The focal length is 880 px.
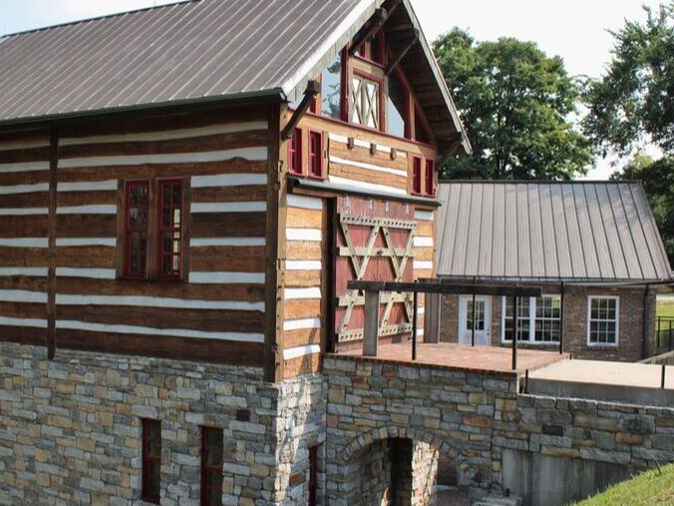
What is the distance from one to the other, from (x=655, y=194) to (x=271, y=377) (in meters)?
34.1

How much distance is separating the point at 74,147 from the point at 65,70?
2.24 m

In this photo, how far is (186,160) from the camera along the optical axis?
13689mm

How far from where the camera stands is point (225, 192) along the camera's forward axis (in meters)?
13.3

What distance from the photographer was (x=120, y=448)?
47.1 feet

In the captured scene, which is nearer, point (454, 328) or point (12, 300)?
point (12, 300)

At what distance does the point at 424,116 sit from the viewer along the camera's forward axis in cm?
1762

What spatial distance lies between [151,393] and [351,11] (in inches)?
269

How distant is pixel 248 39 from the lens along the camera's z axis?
14.5 metres

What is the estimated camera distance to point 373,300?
14137mm

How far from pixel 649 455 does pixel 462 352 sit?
4.07 m

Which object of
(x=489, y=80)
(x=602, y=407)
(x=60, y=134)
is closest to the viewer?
(x=602, y=407)

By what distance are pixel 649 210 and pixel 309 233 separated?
1852cm

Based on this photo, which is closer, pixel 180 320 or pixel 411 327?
pixel 180 320

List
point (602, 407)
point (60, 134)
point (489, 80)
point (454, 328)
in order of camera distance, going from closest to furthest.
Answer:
point (602, 407) → point (60, 134) → point (454, 328) → point (489, 80)

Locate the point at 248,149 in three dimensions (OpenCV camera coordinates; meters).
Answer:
(-1.31, -1.54, 13.09)

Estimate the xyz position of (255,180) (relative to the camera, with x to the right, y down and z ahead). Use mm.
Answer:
(-1202, -1076, 13045)

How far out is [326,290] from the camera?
14.1 meters

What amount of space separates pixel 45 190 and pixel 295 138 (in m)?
4.96

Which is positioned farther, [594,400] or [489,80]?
[489,80]

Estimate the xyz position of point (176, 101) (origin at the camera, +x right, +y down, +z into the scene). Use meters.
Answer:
(-2.35, -2.23, 12.90)

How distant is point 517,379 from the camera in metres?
12.8

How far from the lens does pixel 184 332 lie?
13745mm
